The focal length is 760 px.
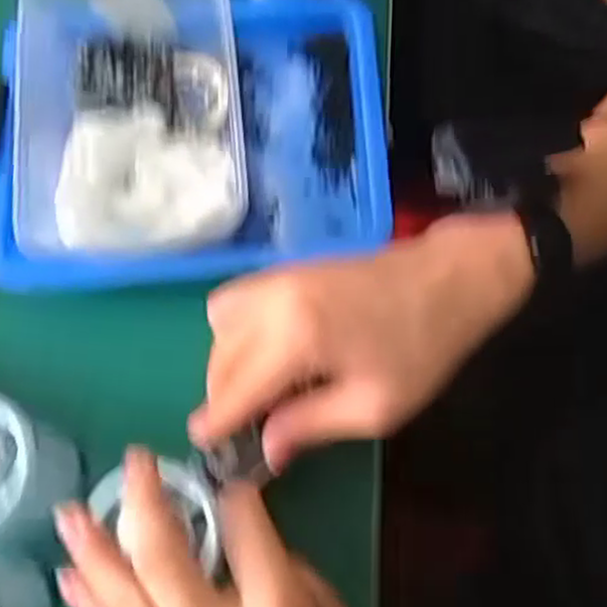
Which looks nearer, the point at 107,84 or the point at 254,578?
the point at 254,578

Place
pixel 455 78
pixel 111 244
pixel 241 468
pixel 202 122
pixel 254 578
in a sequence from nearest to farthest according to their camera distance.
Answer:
pixel 254 578
pixel 241 468
pixel 111 244
pixel 202 122
pixel 455 78

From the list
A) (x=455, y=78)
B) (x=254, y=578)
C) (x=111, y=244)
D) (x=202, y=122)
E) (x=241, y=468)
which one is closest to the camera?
(x=254, y=578)

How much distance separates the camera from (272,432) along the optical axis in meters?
0.35

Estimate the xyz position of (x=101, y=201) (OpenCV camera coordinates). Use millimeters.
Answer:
(-107, -55, 410)

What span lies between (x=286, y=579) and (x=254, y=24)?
318mm

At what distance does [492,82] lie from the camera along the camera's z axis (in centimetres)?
74.4

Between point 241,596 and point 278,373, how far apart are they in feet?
0.28

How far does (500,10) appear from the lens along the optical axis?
666mm

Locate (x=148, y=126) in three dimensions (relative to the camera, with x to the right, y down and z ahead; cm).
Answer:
(-8.8, -10.2, 43.2)

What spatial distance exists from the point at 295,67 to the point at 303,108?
28 mm

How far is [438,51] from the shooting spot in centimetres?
71.7

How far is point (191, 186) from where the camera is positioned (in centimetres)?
41.1

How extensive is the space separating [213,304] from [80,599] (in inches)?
5.25

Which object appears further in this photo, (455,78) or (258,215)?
(455,78)

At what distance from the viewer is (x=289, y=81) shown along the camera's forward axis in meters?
0.46

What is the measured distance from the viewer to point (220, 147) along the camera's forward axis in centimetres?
41.6

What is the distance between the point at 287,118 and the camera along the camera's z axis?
17.83 inches

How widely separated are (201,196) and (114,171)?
5.3cm

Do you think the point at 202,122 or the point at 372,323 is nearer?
the point at 372,323

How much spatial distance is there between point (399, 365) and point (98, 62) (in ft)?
0.90

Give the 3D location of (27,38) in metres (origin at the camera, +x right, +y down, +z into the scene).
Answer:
(-0.155, -0.150, 0.429)

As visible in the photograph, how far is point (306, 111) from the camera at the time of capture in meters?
0.45
